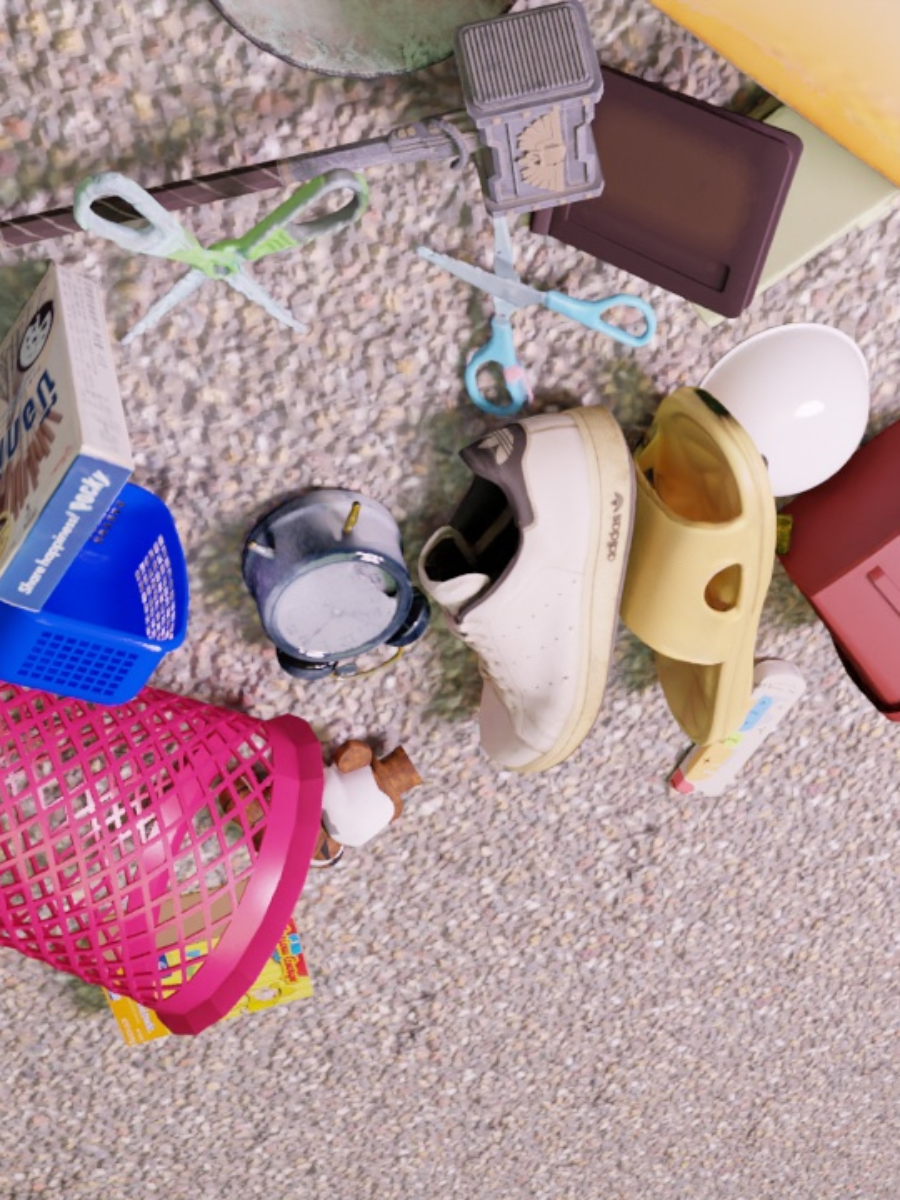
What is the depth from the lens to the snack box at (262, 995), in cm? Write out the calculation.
Edge pixels: (117, 1027), (304, 956)
Actual span parallel to the image plane ≈ 13.2 cm
Span in the image = √((304 − 117)² + (1027 − 956)²) = 200 px
Focal length ≈ 1530 px
Distance = focal length × actual span / span in the image = 1530 × 13.2 / 200 = 101.0 cm
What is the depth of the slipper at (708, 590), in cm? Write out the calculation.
Edge pixels: (715, 400), (686, 735)
Actual span parallel to the image plane ≈ 19.0 cm
Span in the image = √((715 − 686)² + (735 − 400)²) = 336 px
Distance = focal length × actual span / span in the image = 1530 × 19.0 / 336 = 86.5 cm
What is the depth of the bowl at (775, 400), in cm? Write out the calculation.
Edge pixels: (748, 337), (838, 470)
Actual span parallel to the image plane ≈ 8.9 cm
Span in the image = √((838 − 748)² + (470 − 337)²) = 161 px
Distance = focal length × actual span / span in the image = 1530 × 8.9 / 161 = 84.6 cm
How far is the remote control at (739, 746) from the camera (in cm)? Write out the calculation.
Edge pixels: (790, 663), (691, 793)
Actual span parallel to the image plane ≈ 11.0 cm
Span in the image = √((790 − 691)² + (793 − 663)²) = 163 px
Distance = focal length × actual span / span in the image = 1530 × 11.0 / 163 = 103.3 cm
